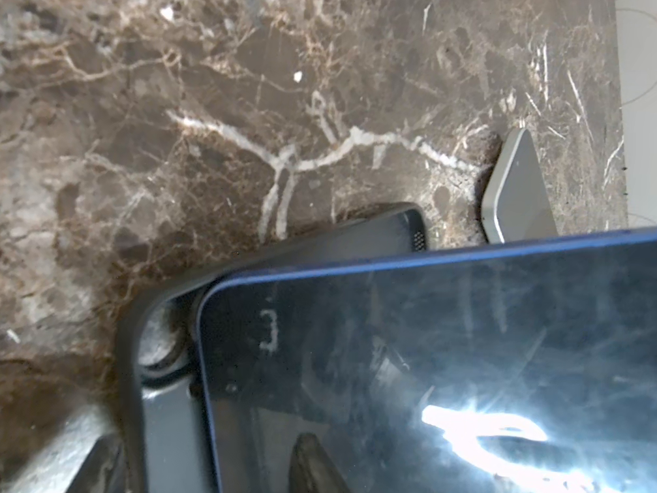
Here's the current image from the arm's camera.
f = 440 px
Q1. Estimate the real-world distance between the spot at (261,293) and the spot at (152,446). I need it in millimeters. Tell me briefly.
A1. Taking depth into account, the spot at (261,293) and the spot at (152,446) are 48 millimeters apart.

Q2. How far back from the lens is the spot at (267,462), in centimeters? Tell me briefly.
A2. Relative to the camera, the spot at (267,462) sits at a depth of 12.0 centimeters.

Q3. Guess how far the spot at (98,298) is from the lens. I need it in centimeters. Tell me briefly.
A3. The spot at (98,298) lies at roughly 9.9 centimeters from the camera.

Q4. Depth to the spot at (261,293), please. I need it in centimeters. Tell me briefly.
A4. The spot at (261,293) has a depth from the camera of 11.2 centimeters.

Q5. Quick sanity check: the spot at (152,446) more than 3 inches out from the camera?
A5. yes

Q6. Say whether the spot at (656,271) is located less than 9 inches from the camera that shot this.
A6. yes

